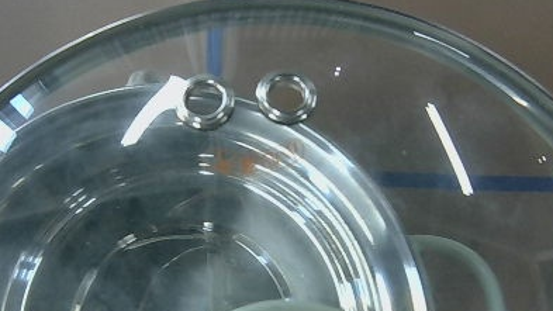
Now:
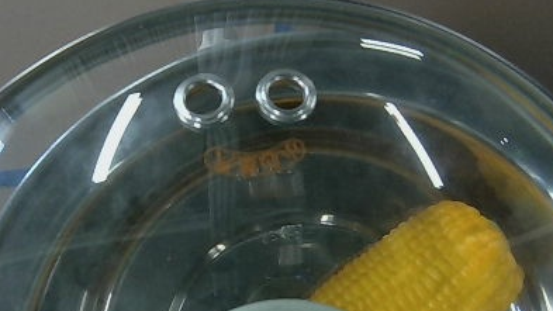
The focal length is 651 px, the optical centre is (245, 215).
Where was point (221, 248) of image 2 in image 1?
[127, 238]
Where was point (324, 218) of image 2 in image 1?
[208, 225]
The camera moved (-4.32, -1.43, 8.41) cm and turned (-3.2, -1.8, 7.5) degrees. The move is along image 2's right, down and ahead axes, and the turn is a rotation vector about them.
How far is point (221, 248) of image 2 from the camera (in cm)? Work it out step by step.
In image 1: (127, 238)
Lens distortion: small
Without the rotation = (127, 238) rotated by (3.2, 1.8, -7.5) degrees = (150, 215)
Disparity in x = 150 - 221 = -71 px
Pixels from centre = 150 - 245 = -95 px
Depth = (focal length × move right - pixels from centre × move ahead) / disparity = (651 × (-4.32) - (-95) × 8.41) / (-71) = (-2812.32 - (-798.95)) / (-71) = -2013.37 / (-71) = 28.4 cm
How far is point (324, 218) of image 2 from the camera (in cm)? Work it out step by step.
In image 1: (208, 225)
Lens distortion: small
Without the rotation = (208, 225) rotated by (3.2, 1.8, -7.5) degrees = (228, 192)
Disparity in x = 228 - 324 = -96 px
Pixels from centre = 228 - 245 = -17 px
Depth = (focal length × move right - pixels from centre × move ahead) / disparity = (651 × (-4.32) - (-17) × 8.41) / (-96) = (-2812.32 - (-142.97)) / (-96) = -2669.35 / (-96) = 27.8 cm
